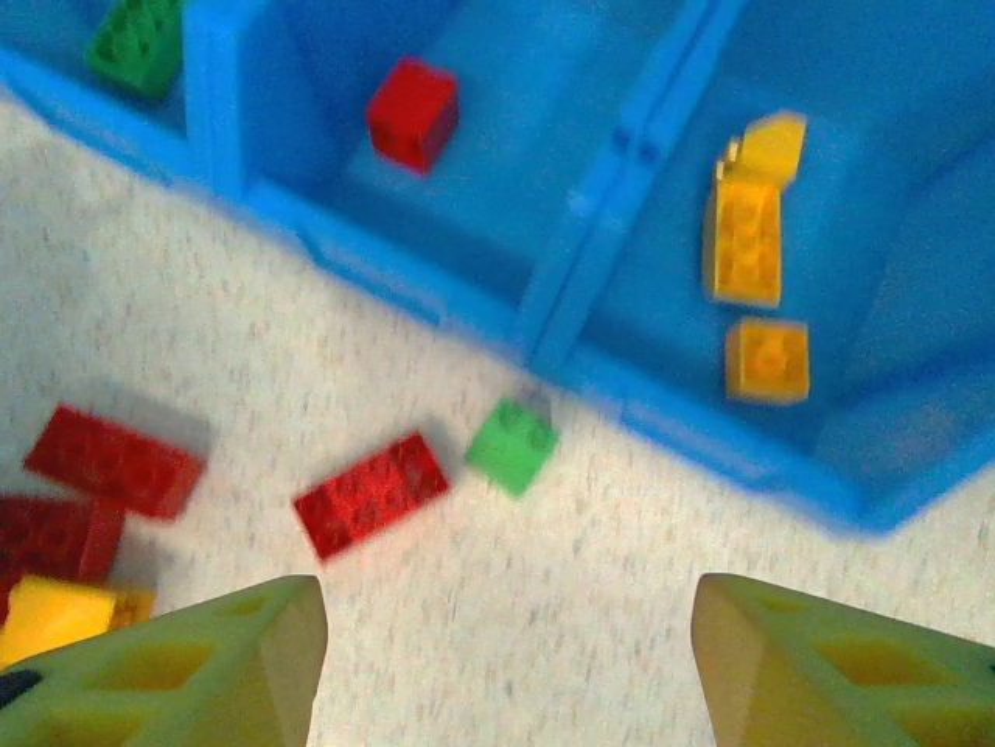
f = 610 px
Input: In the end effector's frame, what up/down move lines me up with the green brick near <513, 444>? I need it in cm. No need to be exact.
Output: 7 cm down
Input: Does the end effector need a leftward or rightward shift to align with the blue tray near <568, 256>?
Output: Right
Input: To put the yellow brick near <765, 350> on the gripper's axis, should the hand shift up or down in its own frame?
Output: Down
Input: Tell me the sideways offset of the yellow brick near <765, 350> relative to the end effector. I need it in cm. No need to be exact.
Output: 12 cm right
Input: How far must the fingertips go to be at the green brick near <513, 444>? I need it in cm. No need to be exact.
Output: 17 cm
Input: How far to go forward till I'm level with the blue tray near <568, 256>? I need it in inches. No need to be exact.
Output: 6 in
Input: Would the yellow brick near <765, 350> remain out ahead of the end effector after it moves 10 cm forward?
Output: Yes
